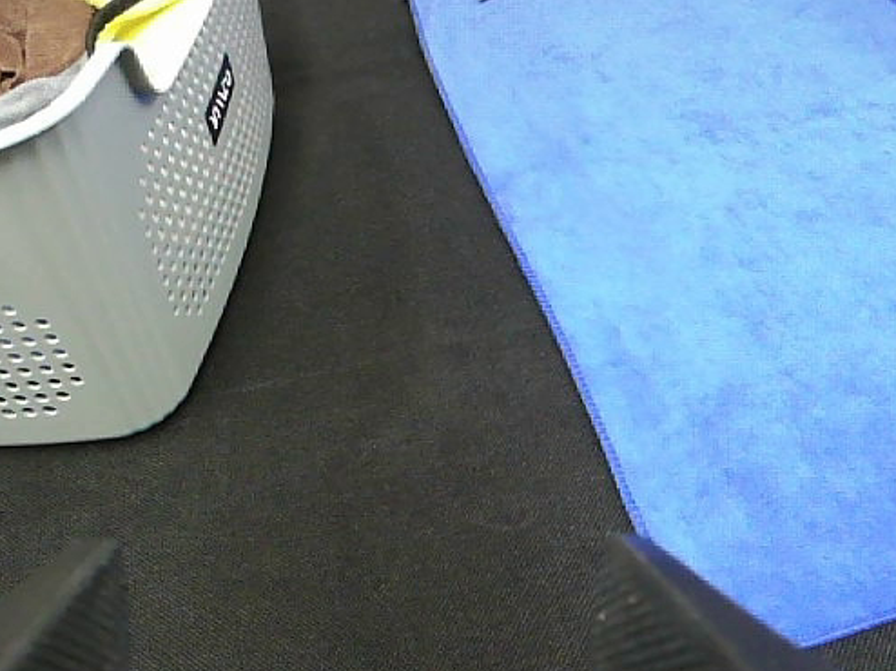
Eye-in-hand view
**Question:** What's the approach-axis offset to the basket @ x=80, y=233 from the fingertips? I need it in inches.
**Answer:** 10.3 in

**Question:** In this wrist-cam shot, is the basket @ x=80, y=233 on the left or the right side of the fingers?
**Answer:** left

